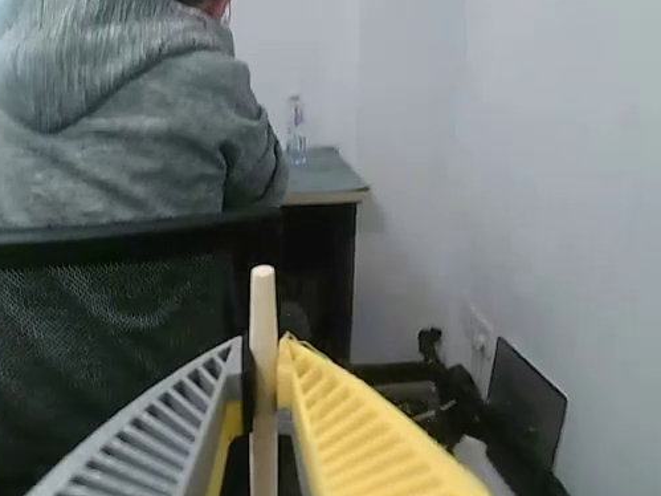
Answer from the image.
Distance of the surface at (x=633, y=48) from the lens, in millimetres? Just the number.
964

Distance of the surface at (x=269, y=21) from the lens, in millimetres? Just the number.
1554

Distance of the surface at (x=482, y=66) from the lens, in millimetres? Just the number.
1397

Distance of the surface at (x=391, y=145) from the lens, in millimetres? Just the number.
1617

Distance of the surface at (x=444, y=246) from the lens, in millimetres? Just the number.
1669

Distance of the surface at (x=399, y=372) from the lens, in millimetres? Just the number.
1765

